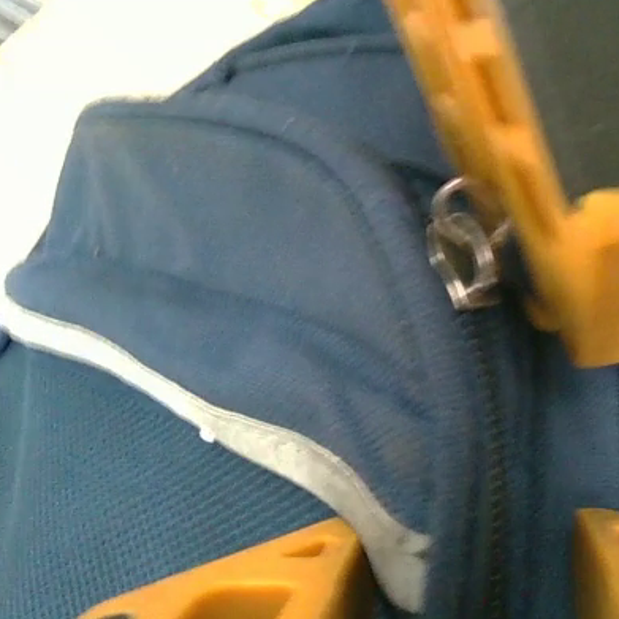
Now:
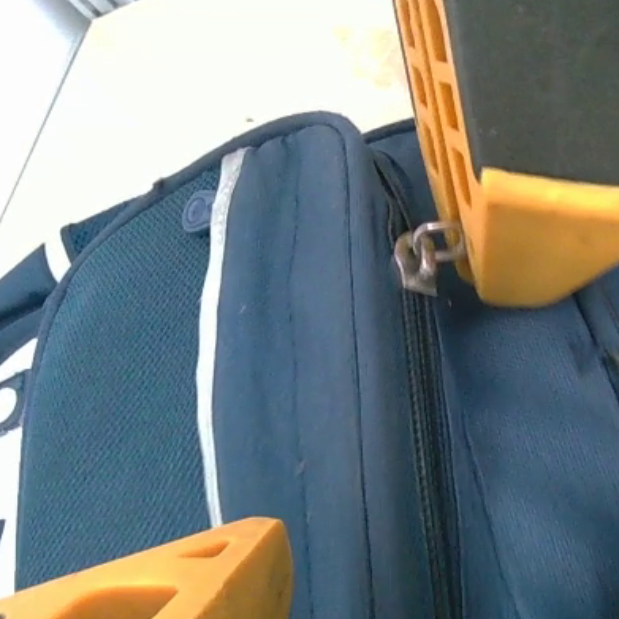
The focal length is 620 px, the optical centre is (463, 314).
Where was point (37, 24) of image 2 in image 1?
out of view
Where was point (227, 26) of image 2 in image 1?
[130, 28]
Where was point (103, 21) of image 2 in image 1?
[4, 46]
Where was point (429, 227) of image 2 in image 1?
moved
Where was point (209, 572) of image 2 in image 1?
on the gripper
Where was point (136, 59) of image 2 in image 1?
[46, 90]
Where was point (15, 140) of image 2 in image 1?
out of view
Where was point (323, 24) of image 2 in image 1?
out of view
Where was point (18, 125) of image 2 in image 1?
out of view
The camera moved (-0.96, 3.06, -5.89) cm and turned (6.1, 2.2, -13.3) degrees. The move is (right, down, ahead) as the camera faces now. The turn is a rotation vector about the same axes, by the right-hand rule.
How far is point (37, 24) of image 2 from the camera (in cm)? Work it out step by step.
Match in image 1: out of view, so can't triangulate
Depth ~ 64.7 cm
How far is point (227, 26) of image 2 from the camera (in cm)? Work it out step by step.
Match in image 1: (130, 28)
Lens distortion: small
Without the rotation = (130, 28) rotated by (-6.1, -2.2, 13.3) degrees = (182, 31)
Shift in x = 182 - 227 = -45 px
Pixels from centre = 182 - 463 = -281 px
Depth = (focal length * move right - pixels from centre * move ahead) / shift = (620 * (-0.96) - (-281) * (-5.89)) / (-45) = (-595.2 - 1655.09) / (-45) = -2250.29 / (-45) = 50.0 cm
